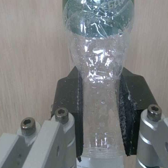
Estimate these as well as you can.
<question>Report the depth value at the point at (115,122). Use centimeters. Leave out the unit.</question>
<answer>11.6</answer>
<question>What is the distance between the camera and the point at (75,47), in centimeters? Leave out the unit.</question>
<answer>11.9</answer>
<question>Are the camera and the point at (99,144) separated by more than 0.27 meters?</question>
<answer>No.</answer>
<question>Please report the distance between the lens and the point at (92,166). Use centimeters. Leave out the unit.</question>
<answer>11.7</answer>
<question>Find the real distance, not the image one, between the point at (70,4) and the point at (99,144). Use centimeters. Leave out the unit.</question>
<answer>7.4</answer>
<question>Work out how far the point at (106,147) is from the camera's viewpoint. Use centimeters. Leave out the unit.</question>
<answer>11.7</answer>
